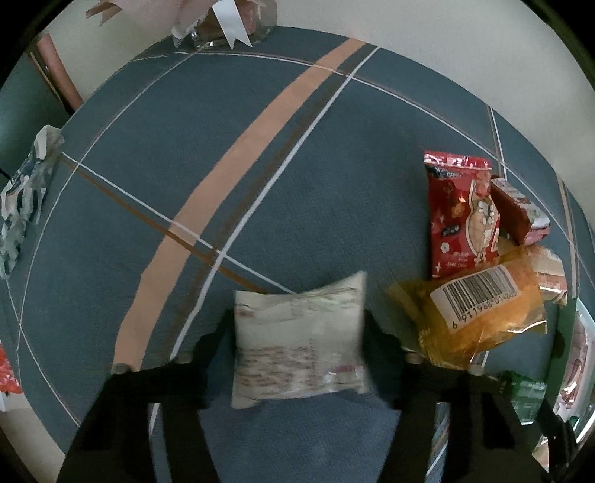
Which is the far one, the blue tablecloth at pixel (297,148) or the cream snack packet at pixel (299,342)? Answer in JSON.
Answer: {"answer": "blue tablecloth"}
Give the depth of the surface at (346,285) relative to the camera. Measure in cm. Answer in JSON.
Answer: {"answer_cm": 10.2}
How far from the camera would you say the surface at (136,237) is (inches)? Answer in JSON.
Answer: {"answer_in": 5.2}
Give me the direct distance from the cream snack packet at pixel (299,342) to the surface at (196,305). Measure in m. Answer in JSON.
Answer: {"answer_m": 0.064}
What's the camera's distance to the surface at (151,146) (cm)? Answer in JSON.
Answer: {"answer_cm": 15.4}
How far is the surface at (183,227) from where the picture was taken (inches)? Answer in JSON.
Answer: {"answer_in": 5.2}
